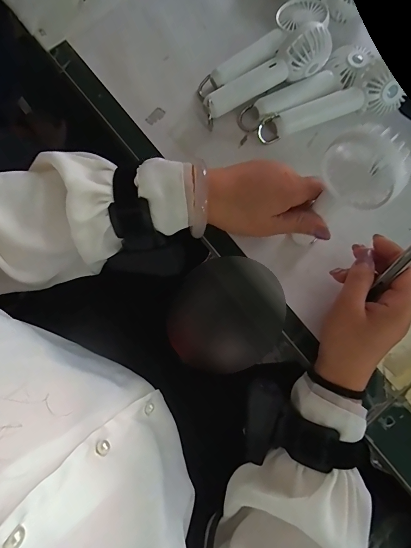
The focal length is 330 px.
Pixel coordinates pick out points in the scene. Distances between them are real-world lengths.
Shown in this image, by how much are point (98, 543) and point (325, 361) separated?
208 mm

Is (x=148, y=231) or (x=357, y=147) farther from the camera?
(x=148, y=231)

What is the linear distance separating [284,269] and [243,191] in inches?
4.25

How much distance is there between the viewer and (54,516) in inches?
7.04

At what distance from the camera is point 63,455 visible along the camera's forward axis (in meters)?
0.20

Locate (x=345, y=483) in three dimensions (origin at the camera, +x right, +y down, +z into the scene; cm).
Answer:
(11.1, 16.6, 26.5)

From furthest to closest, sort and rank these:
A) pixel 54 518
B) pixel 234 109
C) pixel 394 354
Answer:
pixel 234 109
pixel 394 354
pixel 54 518

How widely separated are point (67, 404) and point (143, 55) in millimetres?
381

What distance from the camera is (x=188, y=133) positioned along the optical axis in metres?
0.38

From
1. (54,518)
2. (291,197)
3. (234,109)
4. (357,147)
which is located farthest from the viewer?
(234,109)

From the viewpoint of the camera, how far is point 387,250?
0.986 ft

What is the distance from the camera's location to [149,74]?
38.6cm

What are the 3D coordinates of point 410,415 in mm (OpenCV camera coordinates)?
(199, 137, 325)

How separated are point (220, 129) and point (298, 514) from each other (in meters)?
0.37

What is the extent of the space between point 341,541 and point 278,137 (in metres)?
0.37

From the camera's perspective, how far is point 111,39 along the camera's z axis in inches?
15.57

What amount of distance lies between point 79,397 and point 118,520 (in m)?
0.08

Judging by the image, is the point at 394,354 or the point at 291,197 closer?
the point at 291,197

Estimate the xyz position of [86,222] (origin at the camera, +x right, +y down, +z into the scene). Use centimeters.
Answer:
(-9.8, -4.3, 27.8)

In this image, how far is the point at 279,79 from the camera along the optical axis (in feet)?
1.19

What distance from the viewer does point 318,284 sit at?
35.4cm

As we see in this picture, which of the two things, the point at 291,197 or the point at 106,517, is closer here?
the point at 106,517

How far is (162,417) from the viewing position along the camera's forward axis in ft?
1.02
